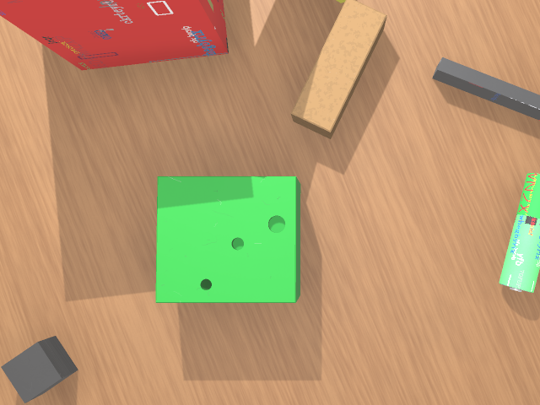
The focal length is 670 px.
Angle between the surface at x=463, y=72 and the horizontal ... 0 deg
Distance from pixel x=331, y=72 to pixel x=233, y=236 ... 11.3 centimeters
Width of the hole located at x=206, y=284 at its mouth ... 0.6 centimeters
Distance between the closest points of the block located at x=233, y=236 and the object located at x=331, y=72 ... 3.3 centimeters
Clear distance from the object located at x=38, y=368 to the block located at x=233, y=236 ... 7.5 centimeters
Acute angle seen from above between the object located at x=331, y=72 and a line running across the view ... 64 deg
